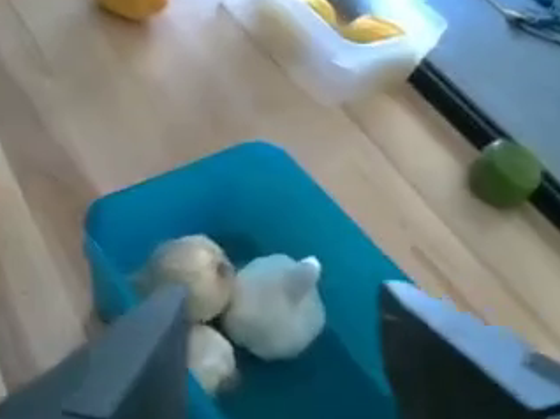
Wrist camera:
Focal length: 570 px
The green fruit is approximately 0.05 m in width.
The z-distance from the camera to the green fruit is 0.43 m.
